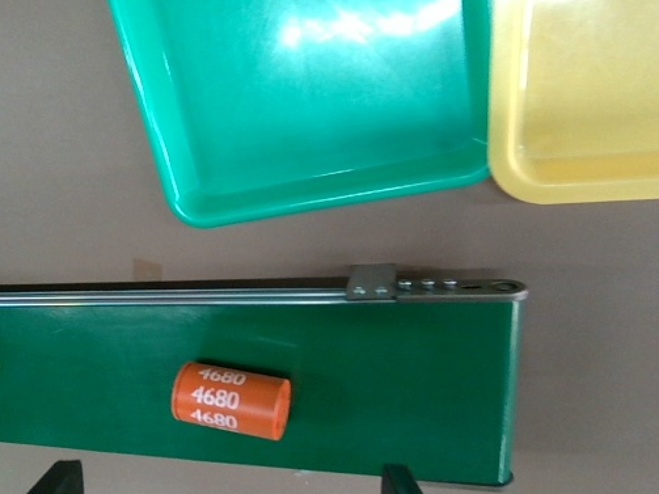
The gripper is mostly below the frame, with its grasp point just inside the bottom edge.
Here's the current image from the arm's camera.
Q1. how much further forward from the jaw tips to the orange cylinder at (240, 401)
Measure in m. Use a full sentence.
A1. The axial distance from the jaws to the orange cylinder at (240, 401) is 0.21 m.

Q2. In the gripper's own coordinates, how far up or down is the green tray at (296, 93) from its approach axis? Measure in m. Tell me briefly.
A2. It's 0.18 m up.

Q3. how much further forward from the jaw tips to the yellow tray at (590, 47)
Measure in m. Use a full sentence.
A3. The axial distance from the jaws to the yellow tray at (590, 47) is 0.17 m.

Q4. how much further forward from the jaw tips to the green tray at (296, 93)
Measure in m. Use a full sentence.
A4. The axial distance from the jaws to the green tray at (296, 93) is 0.23 m.

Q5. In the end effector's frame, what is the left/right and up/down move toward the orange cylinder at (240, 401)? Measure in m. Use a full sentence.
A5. It's 0.01 m left and 0.04 m down in the gripper's frame.

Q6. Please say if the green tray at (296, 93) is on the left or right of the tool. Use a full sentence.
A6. To reach the green tray at (296, 93), the hand has to go right.

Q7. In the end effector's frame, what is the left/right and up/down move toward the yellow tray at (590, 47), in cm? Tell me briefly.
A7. Shift 21 cm right and 19 cm up.

